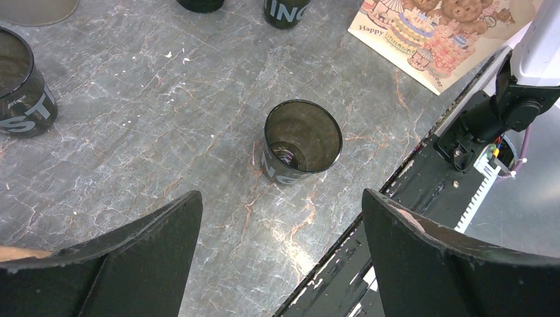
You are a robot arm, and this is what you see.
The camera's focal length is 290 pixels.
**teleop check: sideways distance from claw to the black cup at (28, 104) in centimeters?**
24.6 cm to the left, roughly.

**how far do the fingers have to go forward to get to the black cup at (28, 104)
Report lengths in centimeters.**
13.7 cm ahead.

